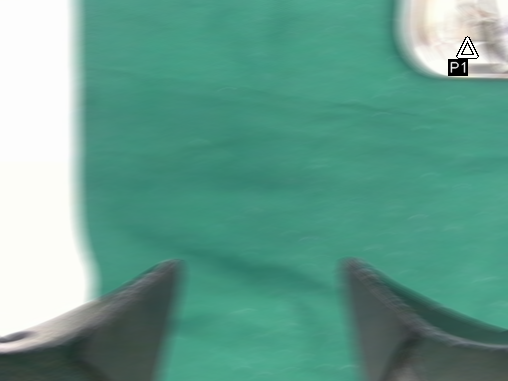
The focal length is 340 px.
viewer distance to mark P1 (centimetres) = 21.4
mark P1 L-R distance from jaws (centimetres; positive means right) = 13.1
